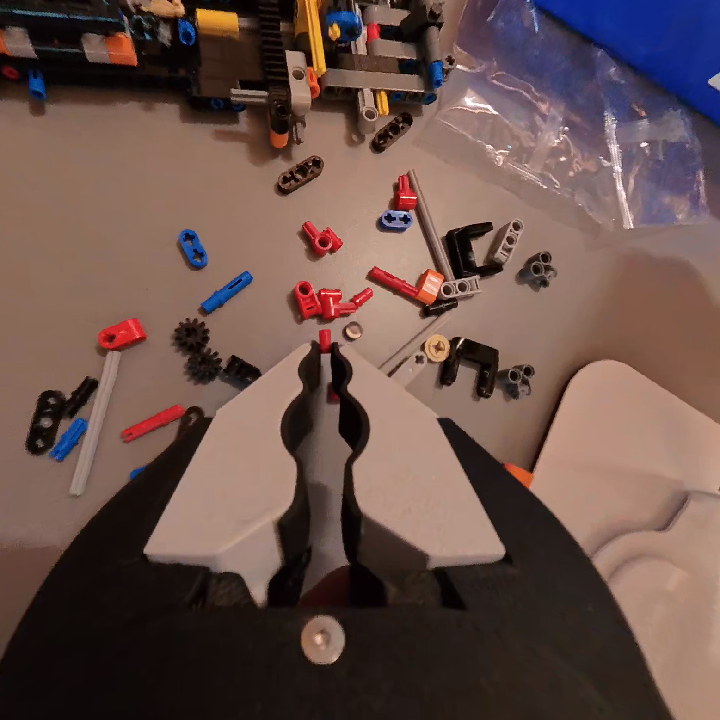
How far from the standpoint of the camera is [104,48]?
133 mm

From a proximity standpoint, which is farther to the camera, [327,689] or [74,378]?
[74,378]

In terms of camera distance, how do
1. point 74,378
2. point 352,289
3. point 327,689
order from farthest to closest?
point 352,289 > point 74,378 > point 327,689

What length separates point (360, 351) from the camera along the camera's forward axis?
17.1cm

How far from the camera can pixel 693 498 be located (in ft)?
0.678

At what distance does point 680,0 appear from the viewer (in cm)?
20.0

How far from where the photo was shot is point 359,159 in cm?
18.1

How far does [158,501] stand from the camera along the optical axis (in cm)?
6.7

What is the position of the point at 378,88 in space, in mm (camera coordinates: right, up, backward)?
(7, 118, -174)

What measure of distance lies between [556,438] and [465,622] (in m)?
0.164

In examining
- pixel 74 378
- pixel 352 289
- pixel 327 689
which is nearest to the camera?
pixel 327 689

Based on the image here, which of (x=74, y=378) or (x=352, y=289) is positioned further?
(x=352, y=289)

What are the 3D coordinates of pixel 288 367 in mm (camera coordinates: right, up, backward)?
(-23, -3, -113)

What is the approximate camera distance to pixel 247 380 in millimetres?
150

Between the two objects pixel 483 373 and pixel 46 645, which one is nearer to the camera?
pixel 46 645

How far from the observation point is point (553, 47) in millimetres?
217

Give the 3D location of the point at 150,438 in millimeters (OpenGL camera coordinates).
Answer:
(-84, -32, -139)

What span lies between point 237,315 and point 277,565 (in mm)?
110

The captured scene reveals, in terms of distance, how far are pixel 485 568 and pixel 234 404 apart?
6.7 cm

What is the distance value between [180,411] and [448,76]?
0.646 ft

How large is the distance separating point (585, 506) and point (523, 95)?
209 millimetres

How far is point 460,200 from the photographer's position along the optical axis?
19.5cm

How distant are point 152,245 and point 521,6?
0.719ft
